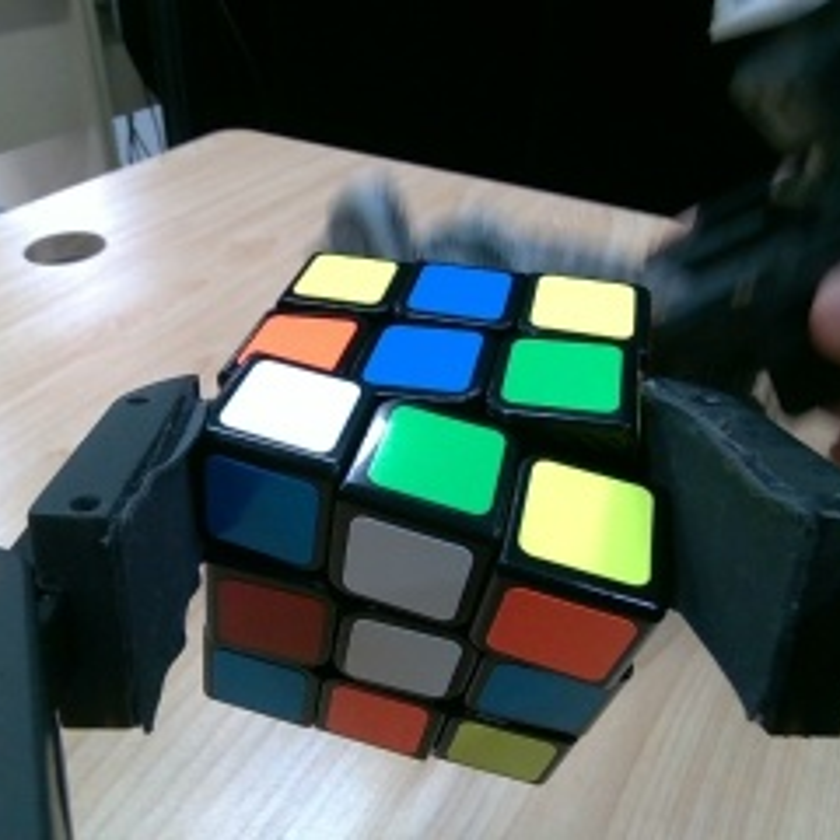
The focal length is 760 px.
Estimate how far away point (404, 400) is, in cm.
9.1
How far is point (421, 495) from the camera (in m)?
0.082
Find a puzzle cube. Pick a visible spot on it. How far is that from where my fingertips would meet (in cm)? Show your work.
Where the fingertips would meet: at (409, 433), depth ≈ 11.2 cm
Puzzle cube: at (439, 575), depth ≈ 8.5 cm
Forward = object depth − fingertip depth = 8.5 − 11.2 = -2.7 cm
Right of the fingertips ≈ 0.1 cm
Down from the fingertips ≈ 1.5 cm
Distance = √(forward² + right² + down²) = √((-2.7)² + 0.1² + 1.5²) = 3.1 cm
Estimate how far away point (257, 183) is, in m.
0.555
